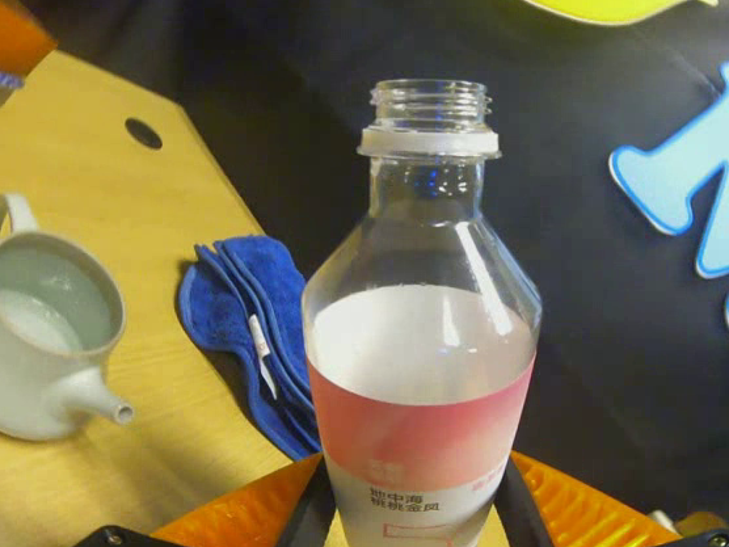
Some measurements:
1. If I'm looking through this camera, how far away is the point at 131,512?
Its depth is about 0.137m.
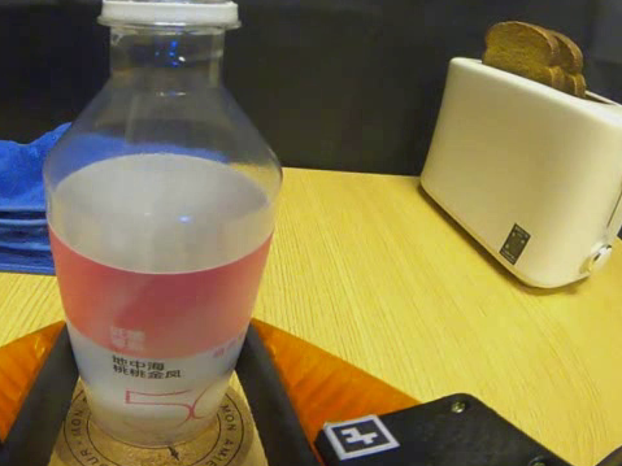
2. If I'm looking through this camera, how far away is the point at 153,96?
Its depth is about 0.073m.
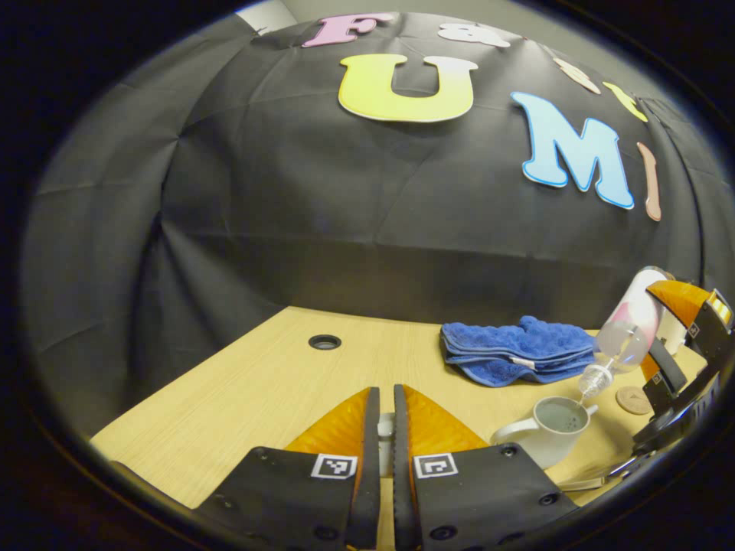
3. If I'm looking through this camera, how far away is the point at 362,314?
Its depth is about 0.560m.
